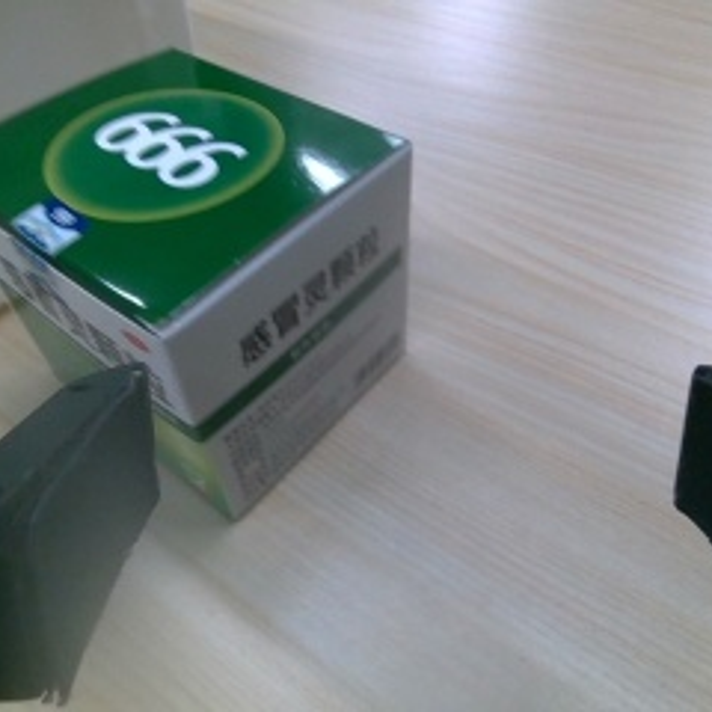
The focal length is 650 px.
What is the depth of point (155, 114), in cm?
15.9
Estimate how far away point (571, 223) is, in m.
0.24
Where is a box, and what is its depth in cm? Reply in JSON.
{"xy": [188, 253], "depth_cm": 12.5}
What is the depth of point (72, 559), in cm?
7.2
